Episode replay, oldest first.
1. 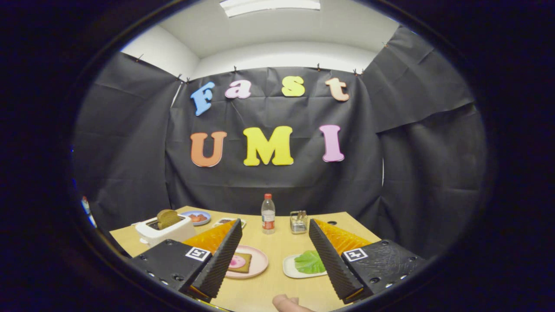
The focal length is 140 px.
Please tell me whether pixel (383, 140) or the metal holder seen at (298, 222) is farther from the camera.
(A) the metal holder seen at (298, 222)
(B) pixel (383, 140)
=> (B)
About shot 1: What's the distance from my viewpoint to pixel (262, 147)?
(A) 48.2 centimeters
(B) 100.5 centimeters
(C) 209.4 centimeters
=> (B)
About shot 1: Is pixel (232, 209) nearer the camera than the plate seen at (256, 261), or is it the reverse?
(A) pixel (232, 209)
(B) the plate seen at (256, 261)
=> (B)
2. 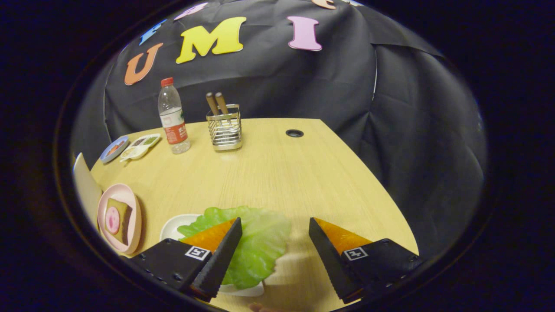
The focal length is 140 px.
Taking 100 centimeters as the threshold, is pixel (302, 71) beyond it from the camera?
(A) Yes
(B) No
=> (B)
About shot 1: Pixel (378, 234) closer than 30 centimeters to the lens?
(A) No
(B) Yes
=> (A)
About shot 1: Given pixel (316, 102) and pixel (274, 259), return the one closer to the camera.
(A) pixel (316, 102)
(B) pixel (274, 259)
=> (B)
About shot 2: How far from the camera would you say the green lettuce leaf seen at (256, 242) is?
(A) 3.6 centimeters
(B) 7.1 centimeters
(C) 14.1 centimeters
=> (C)
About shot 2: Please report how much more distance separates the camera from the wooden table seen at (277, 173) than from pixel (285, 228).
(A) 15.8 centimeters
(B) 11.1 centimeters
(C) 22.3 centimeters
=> (B)
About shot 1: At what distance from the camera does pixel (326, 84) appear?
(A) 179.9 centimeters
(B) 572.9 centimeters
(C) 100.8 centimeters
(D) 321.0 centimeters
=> (C)
